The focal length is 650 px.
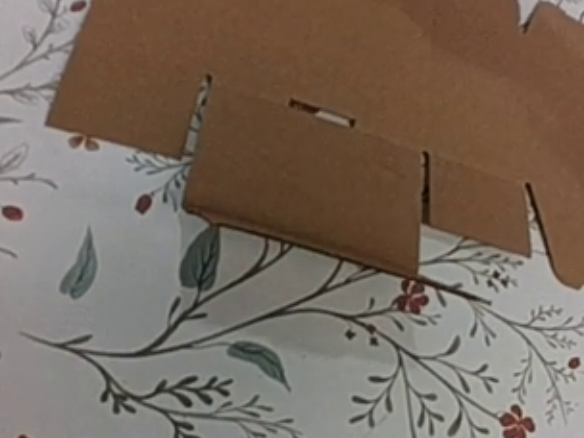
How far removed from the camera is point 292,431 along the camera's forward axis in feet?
0.754

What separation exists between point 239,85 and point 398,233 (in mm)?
93

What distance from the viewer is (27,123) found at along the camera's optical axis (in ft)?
0.785

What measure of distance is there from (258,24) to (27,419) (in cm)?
19.4

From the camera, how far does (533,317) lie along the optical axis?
0.286m

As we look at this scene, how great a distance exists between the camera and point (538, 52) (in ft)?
1.168

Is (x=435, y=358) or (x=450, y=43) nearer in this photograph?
(x=435, y=358)

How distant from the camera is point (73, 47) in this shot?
0.844 ft

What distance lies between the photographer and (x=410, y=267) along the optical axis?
27.0cm

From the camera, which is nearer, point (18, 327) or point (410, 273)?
point (18, 327)

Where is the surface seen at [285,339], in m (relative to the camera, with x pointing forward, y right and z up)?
(0.243, -0.003, -0.045)

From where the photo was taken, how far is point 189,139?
0.259 metres

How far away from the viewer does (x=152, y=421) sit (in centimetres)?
21.5

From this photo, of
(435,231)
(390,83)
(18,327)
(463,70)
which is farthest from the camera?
(463,70)

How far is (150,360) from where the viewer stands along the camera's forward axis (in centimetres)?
22.3

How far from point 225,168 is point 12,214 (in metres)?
0.085

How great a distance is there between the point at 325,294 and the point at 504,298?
8.8 cm

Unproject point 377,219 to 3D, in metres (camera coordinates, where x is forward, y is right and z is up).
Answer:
(0.273, 0.036, 0.000)

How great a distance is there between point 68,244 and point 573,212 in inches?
9.61

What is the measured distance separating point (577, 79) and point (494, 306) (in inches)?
6.57

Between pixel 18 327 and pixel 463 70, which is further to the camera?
pixel 463 70

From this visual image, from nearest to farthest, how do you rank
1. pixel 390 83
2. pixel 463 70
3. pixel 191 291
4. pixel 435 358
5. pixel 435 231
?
pixel 191 291
pixel 435 358
pixel 435 231
pixel 390 83
pixel 463 70

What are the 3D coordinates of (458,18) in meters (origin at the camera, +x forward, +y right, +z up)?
(0.341, 0.089, 0.111)
